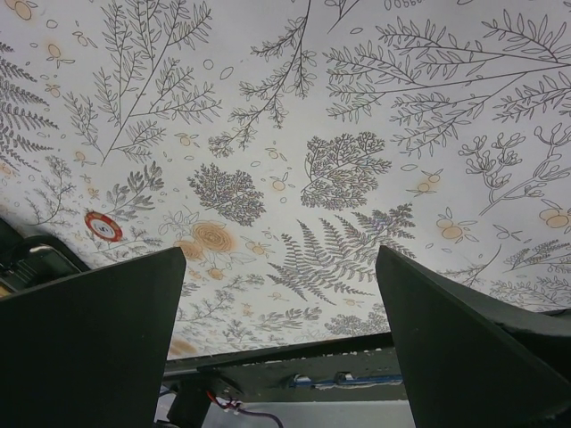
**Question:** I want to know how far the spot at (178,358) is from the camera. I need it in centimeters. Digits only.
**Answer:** 57

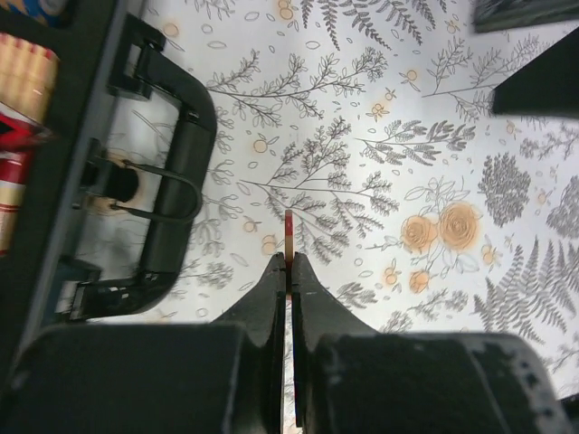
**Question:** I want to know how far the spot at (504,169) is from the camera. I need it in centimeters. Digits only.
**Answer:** 31

